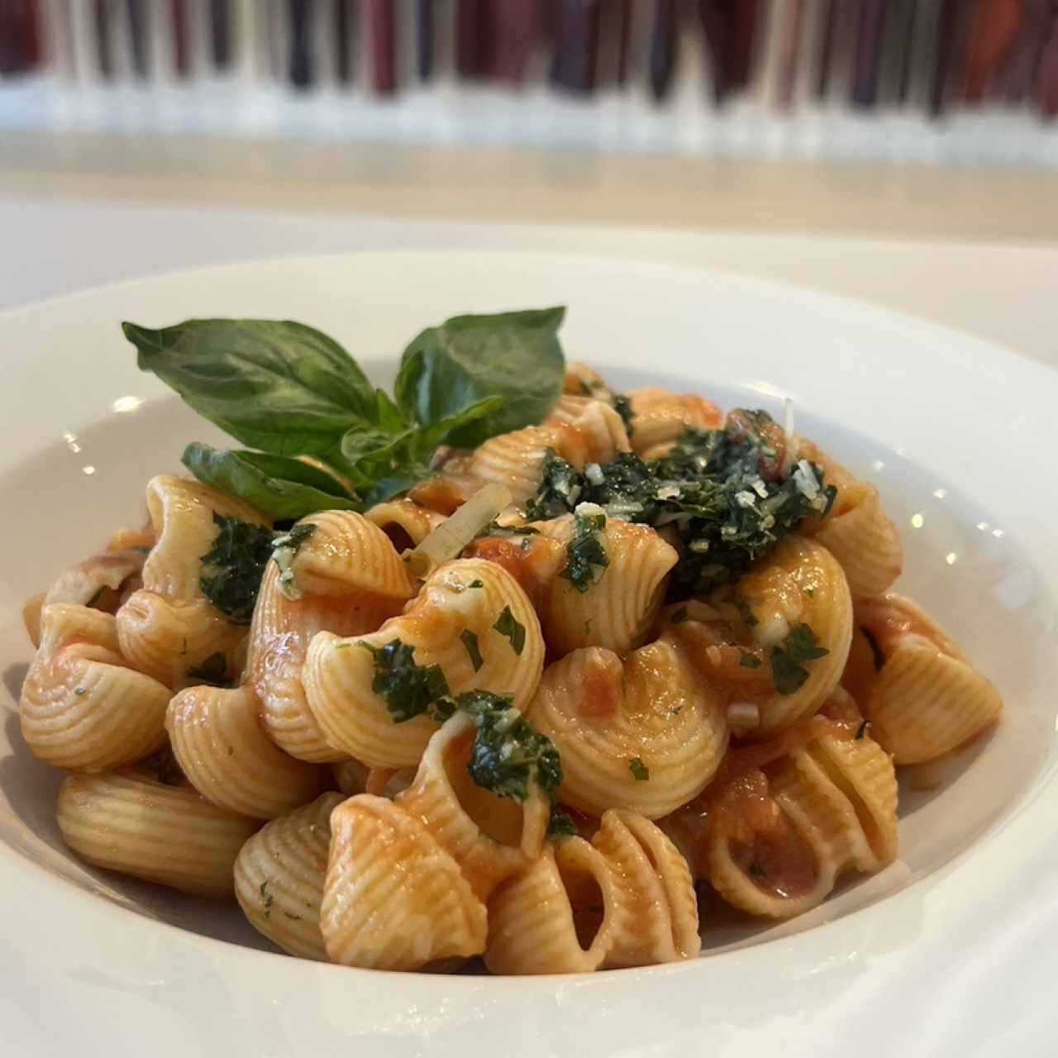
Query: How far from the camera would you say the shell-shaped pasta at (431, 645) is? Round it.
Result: Around 9in.
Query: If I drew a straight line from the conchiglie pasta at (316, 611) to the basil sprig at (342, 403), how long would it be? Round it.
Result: Around 2in.
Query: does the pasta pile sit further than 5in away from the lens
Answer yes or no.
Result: Yes.
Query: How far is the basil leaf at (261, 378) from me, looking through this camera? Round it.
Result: Around 11in.
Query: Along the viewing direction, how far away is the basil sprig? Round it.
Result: Around 12in.
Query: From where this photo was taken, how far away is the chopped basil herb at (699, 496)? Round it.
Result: Around 11in.
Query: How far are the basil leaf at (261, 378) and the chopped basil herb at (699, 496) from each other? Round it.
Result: Around 3in.
